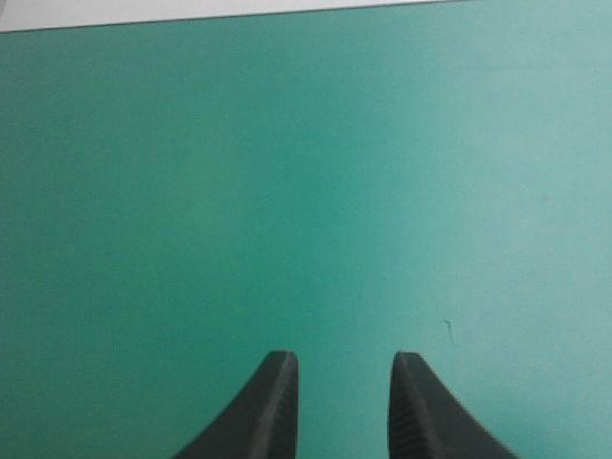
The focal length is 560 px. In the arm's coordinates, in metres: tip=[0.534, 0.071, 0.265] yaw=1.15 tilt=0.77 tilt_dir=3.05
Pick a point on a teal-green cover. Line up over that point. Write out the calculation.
Teal-green cover: pixel (459, 183)
Going straight down, the gripper lands at: (438, 429)
Gap right in the image ≈ 0.018 m
Gap up in the image ≈ 0.134 m
Image right, in the arm's axes = (cos(yaw), sin(yaw)) = (cos(1.15), sin(1.15)) = (0.408, 0.913)
Image up, in the arm's axes = (-sin(yaw), cos(yaw)) = (-0.913, 0.408)
Move = gap right × image right + gap up × image up = 0.018 × (0.408, 0.913) + 0.134 × (-0.913, 0.408) = (-0.115, 0.071) m
Goal = tip + move = (0.534, 0.071) + (-0.115, 0.071) = (0.419, 0.142) m
Distance to move = √((-0.115)² + 0.071²) = 0.135 m
Lined up before the move (within 0.02 m)? 0.135 ≥ 0.02, so no
